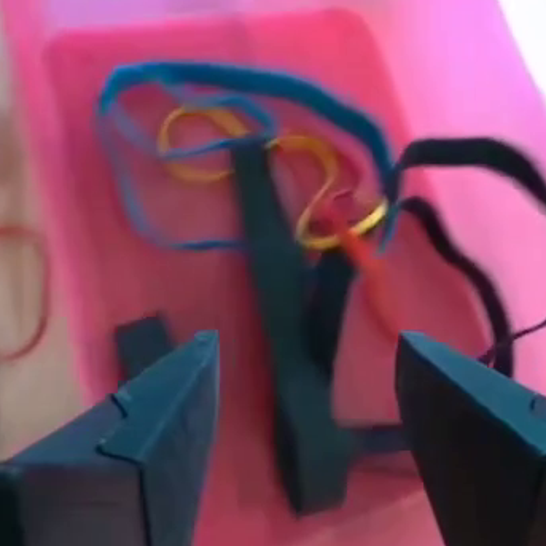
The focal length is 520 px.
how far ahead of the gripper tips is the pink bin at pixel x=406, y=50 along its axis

20.3 centimetres

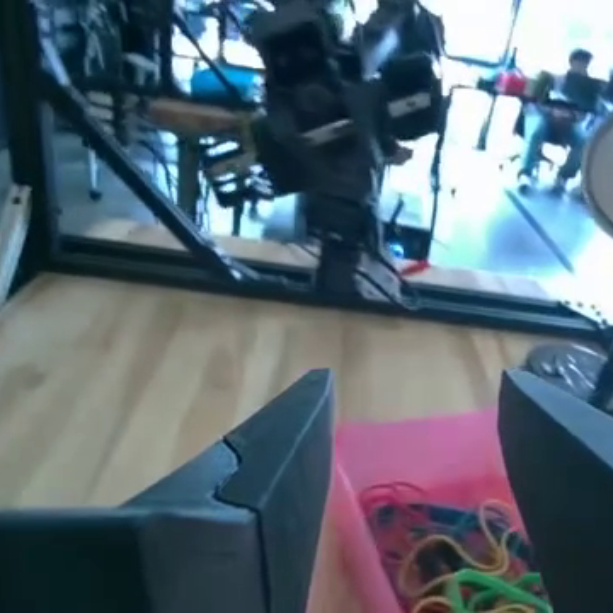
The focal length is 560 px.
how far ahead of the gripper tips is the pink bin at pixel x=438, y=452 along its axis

29.7 centimetres

